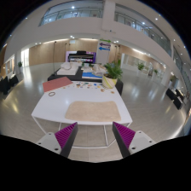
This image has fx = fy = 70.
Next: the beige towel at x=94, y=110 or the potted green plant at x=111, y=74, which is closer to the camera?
The beige towel.
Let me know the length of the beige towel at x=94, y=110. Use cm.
It's 39.6 cm long.
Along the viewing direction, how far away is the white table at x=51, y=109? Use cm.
The white table at x=51, y=109 sits about 50.5 cm away.
